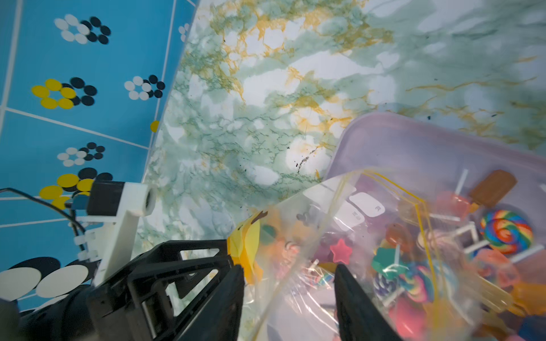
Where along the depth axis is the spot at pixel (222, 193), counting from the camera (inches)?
11.1
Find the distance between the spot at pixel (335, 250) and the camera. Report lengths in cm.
19.3
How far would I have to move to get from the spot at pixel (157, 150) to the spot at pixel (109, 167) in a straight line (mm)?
128
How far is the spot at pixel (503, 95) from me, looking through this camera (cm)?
14.7
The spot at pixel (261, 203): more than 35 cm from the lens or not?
No
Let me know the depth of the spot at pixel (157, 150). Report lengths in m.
0.384
